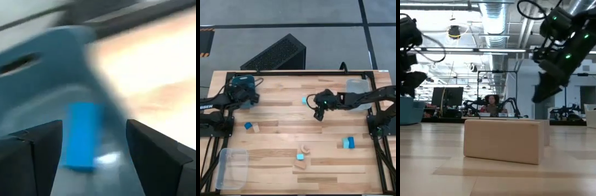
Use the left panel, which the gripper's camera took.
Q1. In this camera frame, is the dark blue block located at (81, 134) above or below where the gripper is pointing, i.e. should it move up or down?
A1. down

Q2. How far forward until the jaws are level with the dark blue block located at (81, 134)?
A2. 0.058 m

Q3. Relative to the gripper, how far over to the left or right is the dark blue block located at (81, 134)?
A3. left 0.006 m

